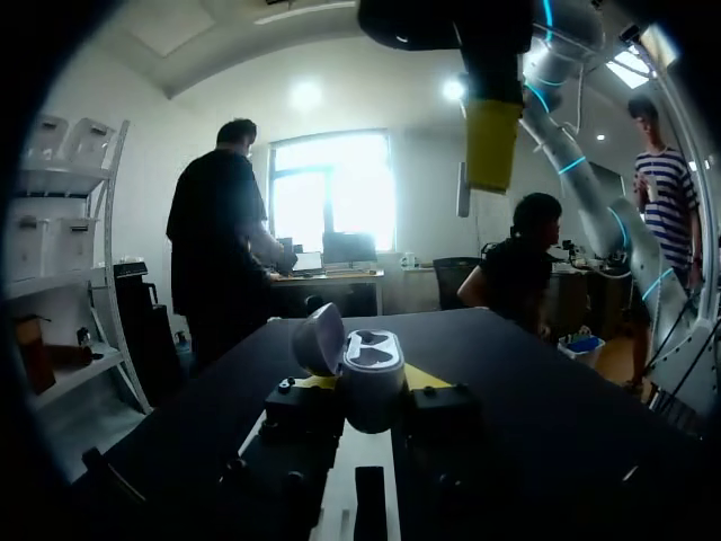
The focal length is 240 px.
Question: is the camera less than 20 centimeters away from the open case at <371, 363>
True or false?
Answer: true

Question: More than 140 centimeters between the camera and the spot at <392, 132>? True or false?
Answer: true

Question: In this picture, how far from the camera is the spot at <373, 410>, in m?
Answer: ~0.087 meters

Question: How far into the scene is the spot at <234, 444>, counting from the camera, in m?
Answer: ~0.178 meters

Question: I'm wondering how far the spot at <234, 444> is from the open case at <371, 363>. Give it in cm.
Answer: ~22.8 centimeters

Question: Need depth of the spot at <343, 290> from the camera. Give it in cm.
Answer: ~218.5 centimeters

